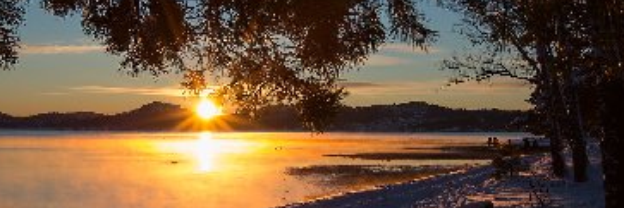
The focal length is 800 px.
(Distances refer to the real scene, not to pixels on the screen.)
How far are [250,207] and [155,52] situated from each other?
27751 millimetres

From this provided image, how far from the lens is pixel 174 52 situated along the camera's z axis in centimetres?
1167

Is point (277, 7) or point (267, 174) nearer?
point (277, 7)

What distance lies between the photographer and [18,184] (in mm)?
54685

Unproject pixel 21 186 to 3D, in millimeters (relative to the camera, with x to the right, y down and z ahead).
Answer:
(-19470, 5530, 53294)

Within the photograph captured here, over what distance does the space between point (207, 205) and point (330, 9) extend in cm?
3178

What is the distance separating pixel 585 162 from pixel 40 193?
32971mm

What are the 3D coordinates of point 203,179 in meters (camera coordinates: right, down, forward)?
(-8.44, 5.89, 62.21)

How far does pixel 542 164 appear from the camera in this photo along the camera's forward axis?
132 feet

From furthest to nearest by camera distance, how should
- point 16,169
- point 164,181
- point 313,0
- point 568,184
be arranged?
point 16,169, point 164,181, point 568,184, point 313,0

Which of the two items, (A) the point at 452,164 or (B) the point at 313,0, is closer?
(B) the point at 313,0

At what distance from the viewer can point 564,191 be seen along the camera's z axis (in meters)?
24.1

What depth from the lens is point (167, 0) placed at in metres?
10.5

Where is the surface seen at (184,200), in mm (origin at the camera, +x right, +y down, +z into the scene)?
(-7079, 5355, 44421)

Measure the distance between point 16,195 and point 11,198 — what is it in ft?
7.24

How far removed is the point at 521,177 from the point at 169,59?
22208 mm

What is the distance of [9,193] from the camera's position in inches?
1889

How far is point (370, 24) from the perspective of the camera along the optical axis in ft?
36.3

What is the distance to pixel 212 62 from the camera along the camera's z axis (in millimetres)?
11957

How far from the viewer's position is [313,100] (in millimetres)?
11956

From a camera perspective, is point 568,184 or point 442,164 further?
point 442,164

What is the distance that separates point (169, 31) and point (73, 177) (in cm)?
5518

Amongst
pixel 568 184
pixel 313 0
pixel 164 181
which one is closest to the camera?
pixel 313 0
